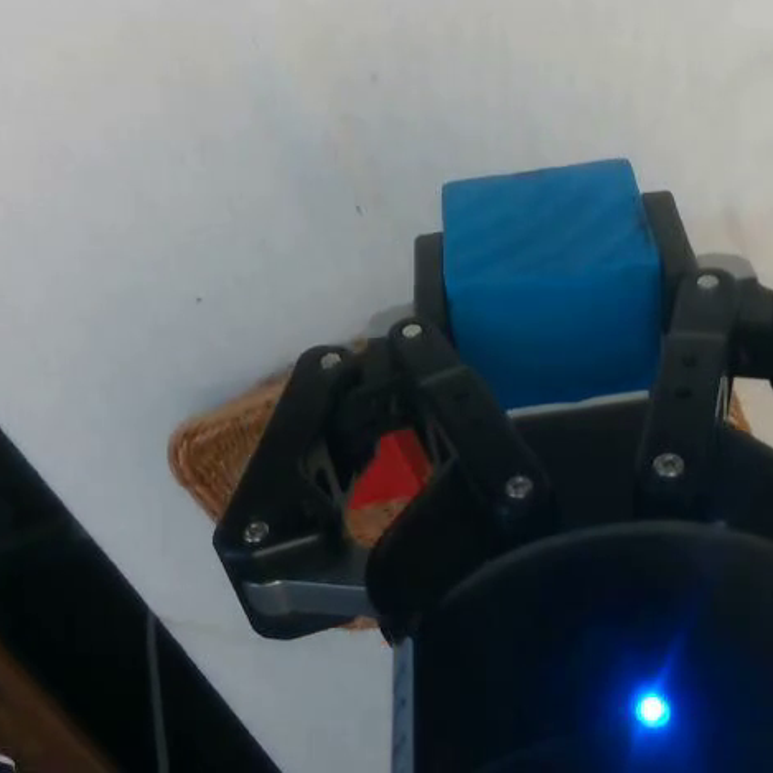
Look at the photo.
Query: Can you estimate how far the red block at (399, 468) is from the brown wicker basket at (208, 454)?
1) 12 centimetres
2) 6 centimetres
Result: 1
